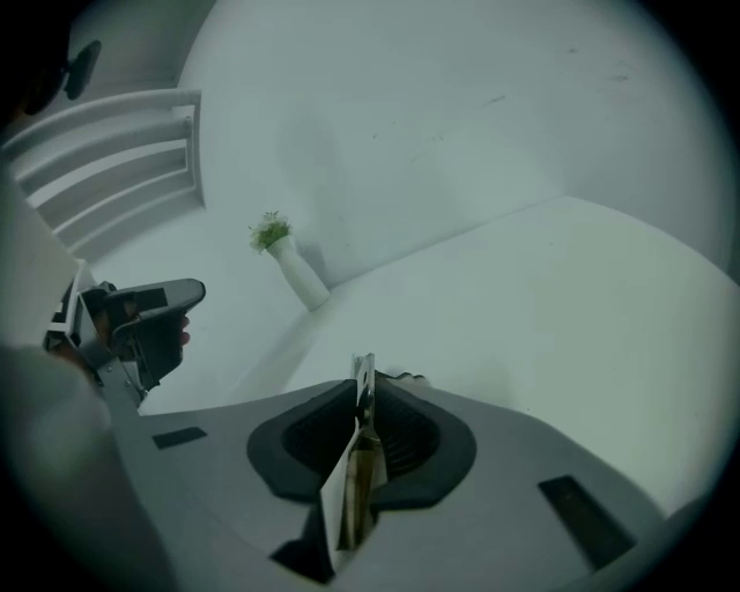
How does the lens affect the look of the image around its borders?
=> The wide-angle lens curves the scene and leaves the corners dark.
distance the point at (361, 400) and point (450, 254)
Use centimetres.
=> About 32.4 centimetres.
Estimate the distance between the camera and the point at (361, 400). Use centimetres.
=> About 9.8 centimetres.
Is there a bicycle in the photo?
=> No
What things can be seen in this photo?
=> Grippers, a vase with flowers, white slatted rails, white walls
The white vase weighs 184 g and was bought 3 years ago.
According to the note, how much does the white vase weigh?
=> 184 g
